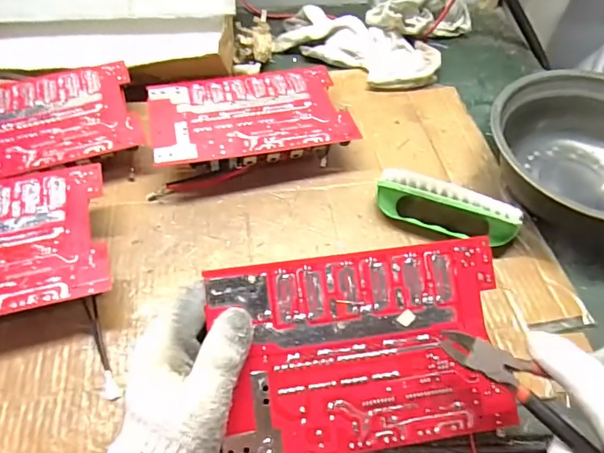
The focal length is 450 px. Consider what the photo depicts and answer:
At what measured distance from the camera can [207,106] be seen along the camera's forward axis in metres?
0.459

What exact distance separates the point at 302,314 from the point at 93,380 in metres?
0.173

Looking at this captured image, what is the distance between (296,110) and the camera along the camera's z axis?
463 mm

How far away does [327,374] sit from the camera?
29.8 cm

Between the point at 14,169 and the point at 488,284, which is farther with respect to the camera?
the point at 14,169

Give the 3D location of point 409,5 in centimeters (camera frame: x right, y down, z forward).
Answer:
(13.2, -27.2, 56.3)

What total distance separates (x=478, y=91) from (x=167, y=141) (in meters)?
0.363

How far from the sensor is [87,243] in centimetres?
35.7

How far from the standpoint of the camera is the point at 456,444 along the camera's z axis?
333 mm

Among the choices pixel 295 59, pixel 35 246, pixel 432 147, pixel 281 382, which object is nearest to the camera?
pixel 281 382

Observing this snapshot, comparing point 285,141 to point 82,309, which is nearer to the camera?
point 82,309

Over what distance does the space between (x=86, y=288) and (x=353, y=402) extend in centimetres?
21.1

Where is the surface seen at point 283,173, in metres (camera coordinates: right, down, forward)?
(-0.019, -0.054, 0.465)

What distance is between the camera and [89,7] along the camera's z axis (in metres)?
0.497

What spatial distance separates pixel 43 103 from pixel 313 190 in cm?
28.9

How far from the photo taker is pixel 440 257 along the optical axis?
12.49 inches

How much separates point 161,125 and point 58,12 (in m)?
0.208

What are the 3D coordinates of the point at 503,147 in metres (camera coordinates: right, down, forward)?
(0.177, -0.070, 0.408)

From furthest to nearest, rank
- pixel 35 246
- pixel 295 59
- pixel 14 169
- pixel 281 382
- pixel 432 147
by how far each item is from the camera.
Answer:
pixel 295 59, pixel 432 147, pixel 14 169, pixel 35 246, pixel 281 382

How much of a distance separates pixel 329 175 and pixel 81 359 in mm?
282

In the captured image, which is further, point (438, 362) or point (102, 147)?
point (102, 147)

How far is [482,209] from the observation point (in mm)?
388

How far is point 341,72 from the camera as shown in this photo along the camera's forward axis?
56.2 centimetres
